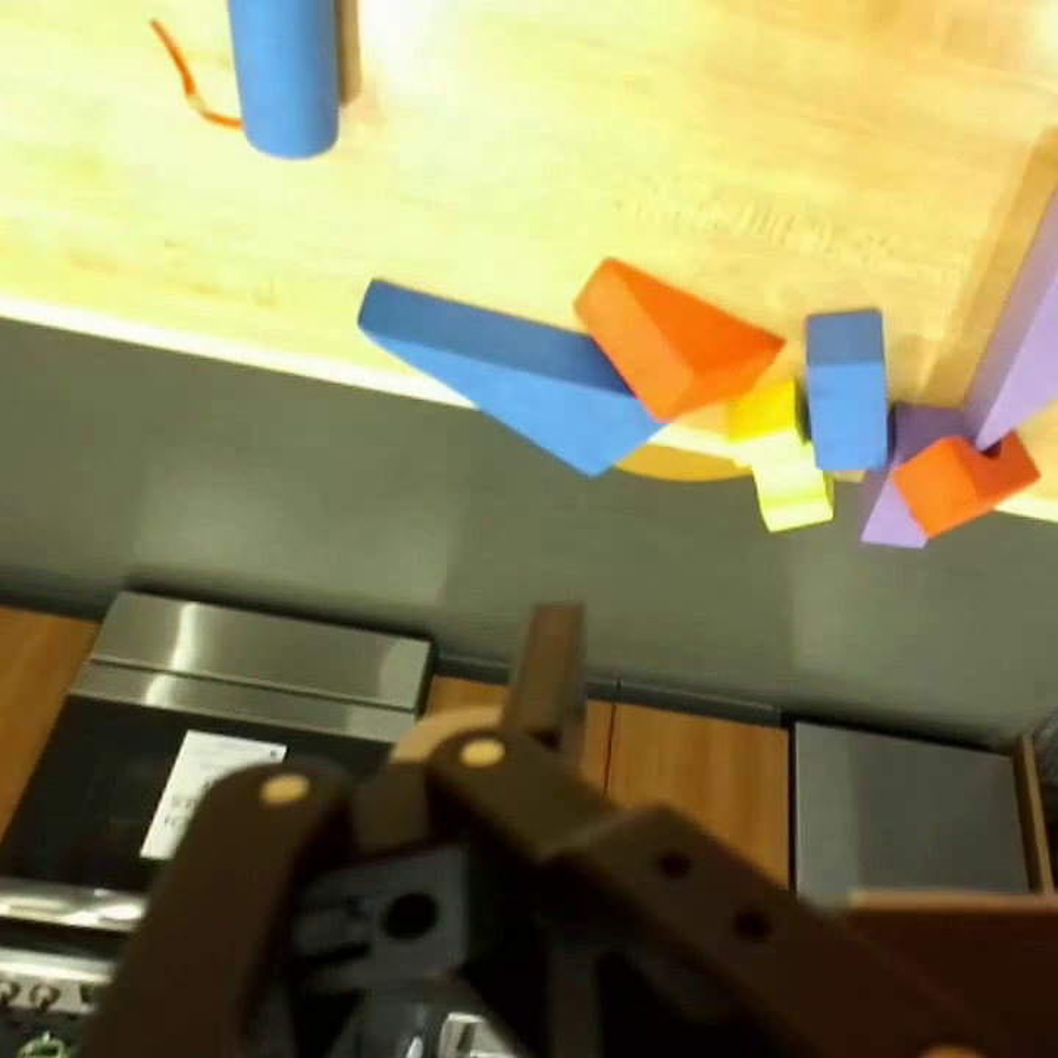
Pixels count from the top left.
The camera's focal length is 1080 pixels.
Suppose I flip the picture like a mirror. Where does the stubby yellow block at (786, 479) land relative to the long flat blue triangular wedge: right or left?
Left
With the camera turned upside down around its lens axis, which side of the long flat blue triangular wedge would the stubby yellow block at (786, 479) be on, left or right?
Left
